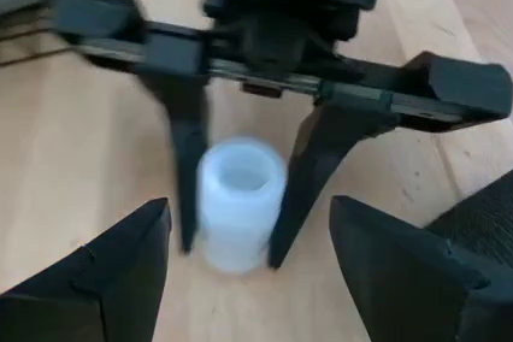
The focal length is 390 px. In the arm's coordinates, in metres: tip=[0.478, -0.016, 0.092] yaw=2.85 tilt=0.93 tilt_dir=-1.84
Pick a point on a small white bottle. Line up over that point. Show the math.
Small white bottle: at (240, 204)
Where the gripper would land: (243, 283)
Gap right in the image ~ -0.002 m
Gap up in the image ~ 0.013 m
Image right, in the arm's axes = (cos(yaw), sin(yaw)) = (cos(2.85), sin(2.85)) = (-0.958, 0.287)
Image up, in the arm's axes = (-sin(yaw), cos(yaw)) = (-0.287, -0.958)
Move = gap right * image right + gap up * image up = -0.002 * (-0.958, 0.287) + 0.013 * (-0.287, -0.958) = (-0.002, -0.013) m
Goal = tip + move = (0.478, -0.016) + (-0.002, -0.013) = (0.476, -0.029) m
Length of the move = sqrt((-0.002)**2 + (-0.013)**2) = 0.013 m
Lined up to begin with (within 0.02 m)? 0.013 < 0.02, so yes
